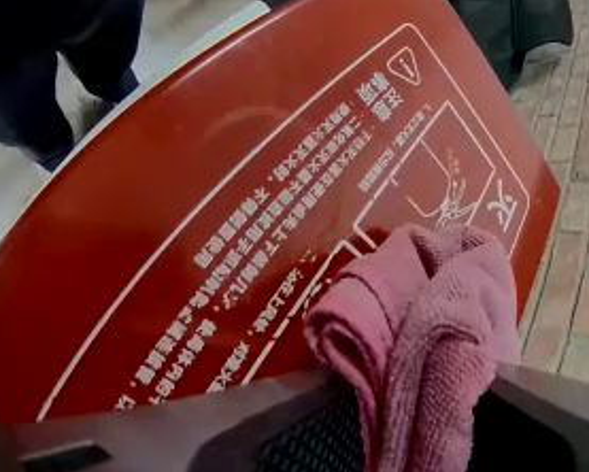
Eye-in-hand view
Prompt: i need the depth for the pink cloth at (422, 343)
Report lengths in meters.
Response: Approximately 0.081 m.

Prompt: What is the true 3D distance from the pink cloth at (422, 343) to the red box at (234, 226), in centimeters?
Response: It comes to 6.3 cm.

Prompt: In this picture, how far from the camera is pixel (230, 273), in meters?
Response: 0.100 m.

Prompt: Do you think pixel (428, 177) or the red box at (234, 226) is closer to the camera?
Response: Pretty sure it's the red box at (234, 226).

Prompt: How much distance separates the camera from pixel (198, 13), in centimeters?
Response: Somewhere near 130.3 cm.

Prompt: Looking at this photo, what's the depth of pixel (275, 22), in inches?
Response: It's about 4.2 in away.

